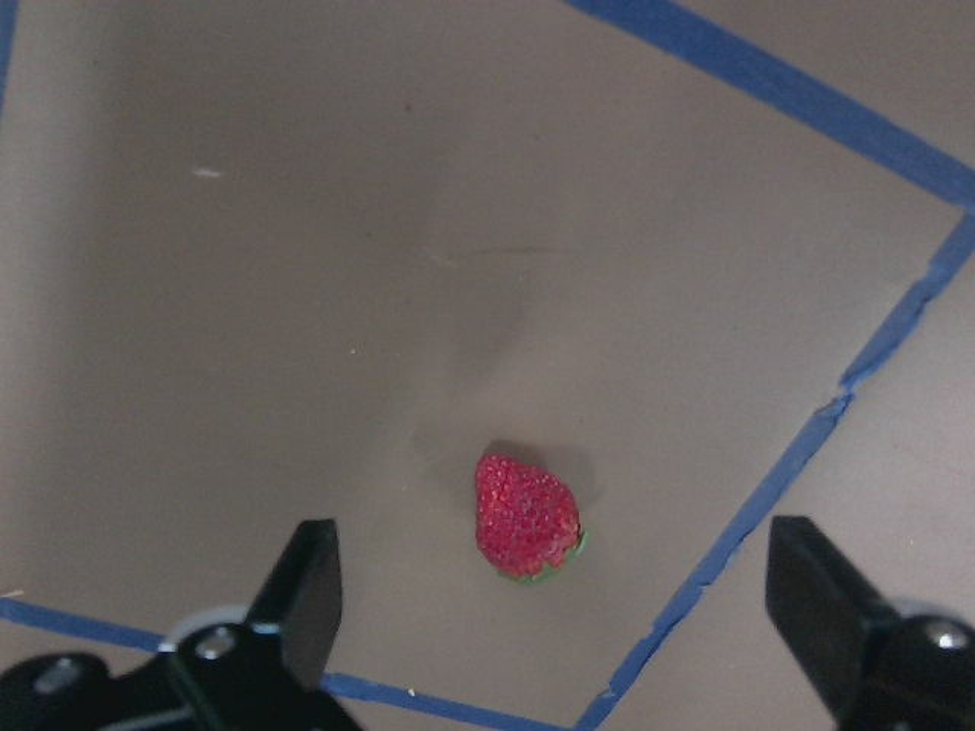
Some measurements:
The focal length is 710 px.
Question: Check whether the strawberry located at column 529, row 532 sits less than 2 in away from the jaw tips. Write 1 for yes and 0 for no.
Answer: 1

